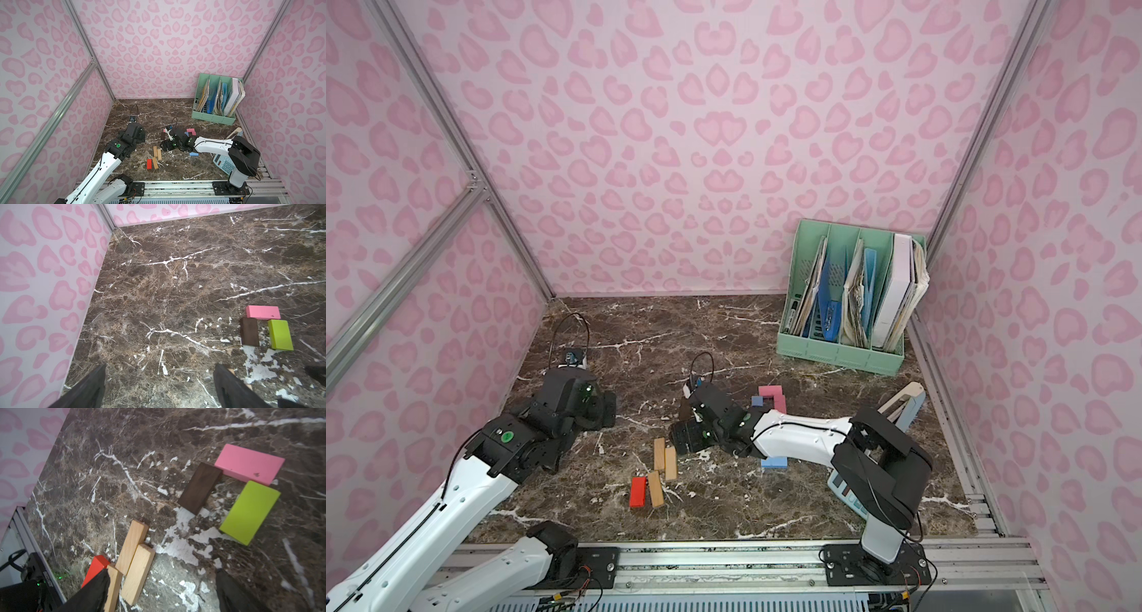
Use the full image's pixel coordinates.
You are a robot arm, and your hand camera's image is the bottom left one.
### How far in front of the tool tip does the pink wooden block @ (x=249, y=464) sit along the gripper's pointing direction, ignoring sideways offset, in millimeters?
73 mm along the approach axis.

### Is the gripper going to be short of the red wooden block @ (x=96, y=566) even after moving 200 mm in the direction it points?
No.

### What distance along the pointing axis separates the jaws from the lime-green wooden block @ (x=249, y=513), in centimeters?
About 4.5 cm.

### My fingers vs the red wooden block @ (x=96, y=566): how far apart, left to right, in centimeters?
Best guess: 11.4 cm to the left.

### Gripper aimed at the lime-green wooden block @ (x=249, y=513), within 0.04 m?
No.

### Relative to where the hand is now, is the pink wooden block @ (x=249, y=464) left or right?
Right, that's it.

